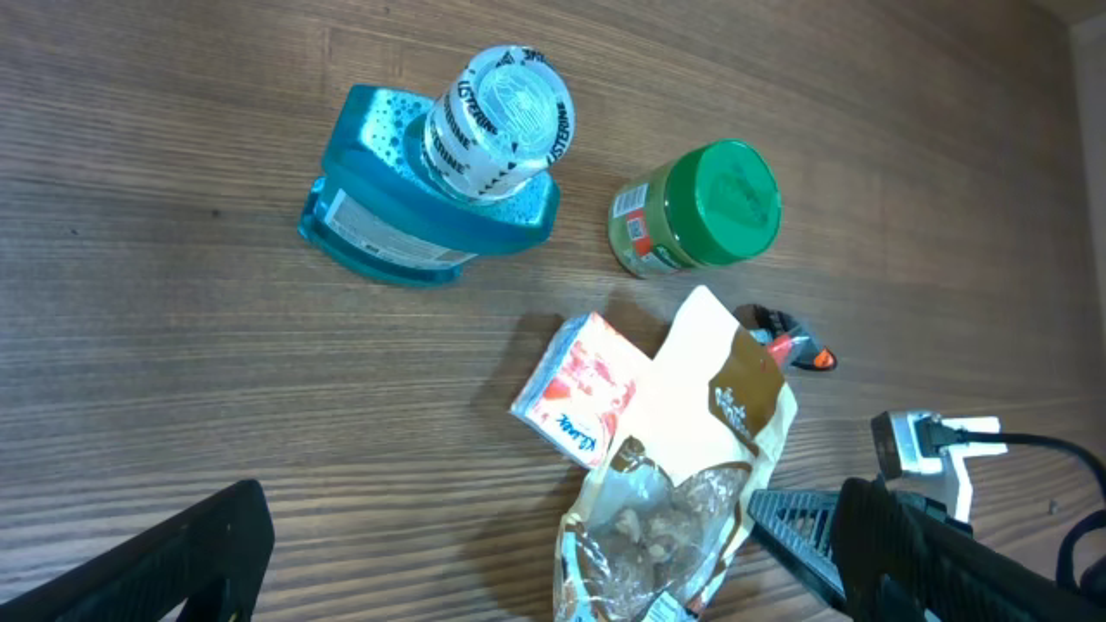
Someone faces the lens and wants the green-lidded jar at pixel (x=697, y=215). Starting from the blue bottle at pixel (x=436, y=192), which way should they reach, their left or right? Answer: left
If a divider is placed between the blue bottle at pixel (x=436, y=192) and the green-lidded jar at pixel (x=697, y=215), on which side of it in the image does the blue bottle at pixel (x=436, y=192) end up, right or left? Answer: left
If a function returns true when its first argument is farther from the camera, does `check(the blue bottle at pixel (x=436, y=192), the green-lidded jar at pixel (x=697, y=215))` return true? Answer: no
